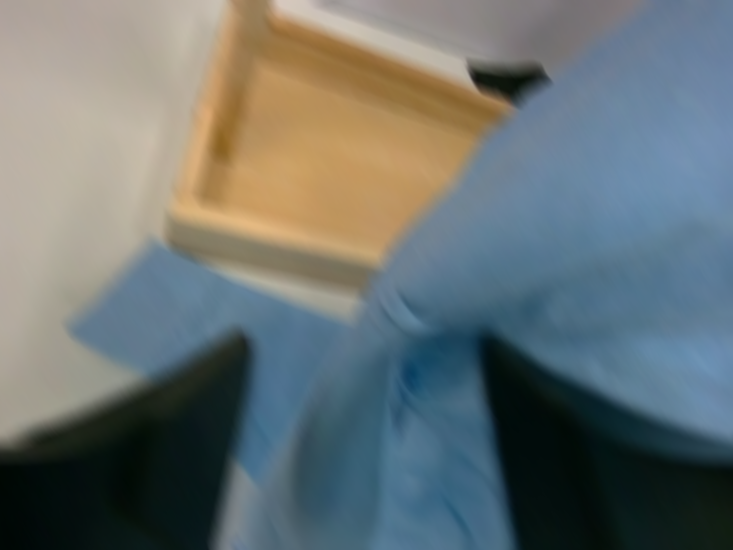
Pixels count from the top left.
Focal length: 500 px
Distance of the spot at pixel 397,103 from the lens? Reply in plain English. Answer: Looks like 51.6 centimeters.
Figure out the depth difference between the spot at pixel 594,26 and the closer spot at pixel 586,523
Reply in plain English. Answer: Something like 55.1 centimeters.
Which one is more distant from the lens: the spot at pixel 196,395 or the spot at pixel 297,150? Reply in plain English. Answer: The spot at pixel 297,150, by depth.
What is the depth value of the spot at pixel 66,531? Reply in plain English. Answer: It's 6.2 centimeters away.
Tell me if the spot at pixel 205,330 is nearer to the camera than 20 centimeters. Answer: No.
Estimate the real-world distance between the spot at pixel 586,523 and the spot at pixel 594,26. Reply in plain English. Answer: Roughly 70.2 centimeters in a straight line.
